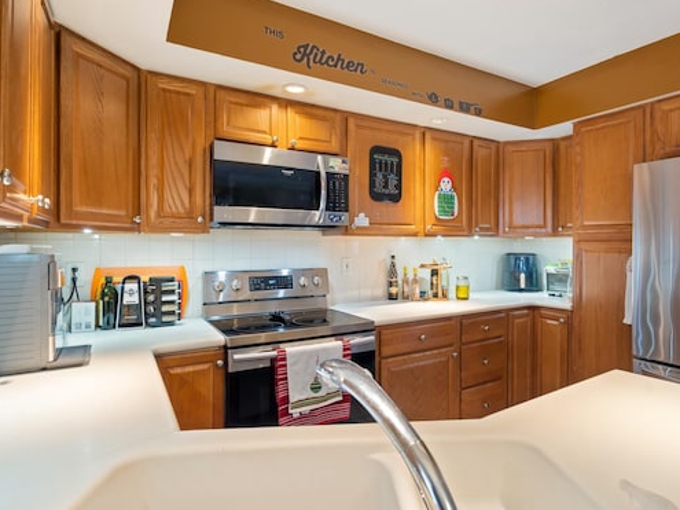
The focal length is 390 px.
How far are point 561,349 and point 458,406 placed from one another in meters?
0.83

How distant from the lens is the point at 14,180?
3.40ft

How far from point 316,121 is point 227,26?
2.41 ft

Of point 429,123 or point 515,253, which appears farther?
point 515,253

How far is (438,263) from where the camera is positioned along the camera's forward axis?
317 cm

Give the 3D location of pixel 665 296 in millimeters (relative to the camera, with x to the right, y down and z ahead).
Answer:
(1687, 213, 1906)

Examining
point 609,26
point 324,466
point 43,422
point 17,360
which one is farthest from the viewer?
point 609,26

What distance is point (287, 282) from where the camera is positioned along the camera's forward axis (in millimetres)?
2544

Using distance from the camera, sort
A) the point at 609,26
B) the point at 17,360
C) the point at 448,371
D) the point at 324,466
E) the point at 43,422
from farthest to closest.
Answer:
the point at 448,371 → the point at 609,26 → the point at 17,360 → the point at 43,422 → the point at 324,466

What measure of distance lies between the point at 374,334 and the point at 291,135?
1235mm

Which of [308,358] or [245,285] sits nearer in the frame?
[308,358]

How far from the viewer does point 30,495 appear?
2.19ft

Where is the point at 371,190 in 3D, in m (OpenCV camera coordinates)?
(0.21, -0.42, 2.57)

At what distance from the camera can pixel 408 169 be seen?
2.71m

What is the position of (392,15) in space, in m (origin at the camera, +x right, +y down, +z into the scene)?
(0.26, -1.16, 1.89)

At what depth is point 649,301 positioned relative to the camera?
1.98m

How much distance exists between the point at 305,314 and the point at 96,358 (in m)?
1.15

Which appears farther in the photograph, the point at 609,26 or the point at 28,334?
the point at 609,26

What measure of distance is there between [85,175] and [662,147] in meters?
2.88

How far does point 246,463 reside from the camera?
2.54 ft

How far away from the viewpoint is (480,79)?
2480 millimetres

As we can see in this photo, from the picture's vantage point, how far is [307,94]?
2185 millimetres

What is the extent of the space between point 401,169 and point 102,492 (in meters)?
2.37
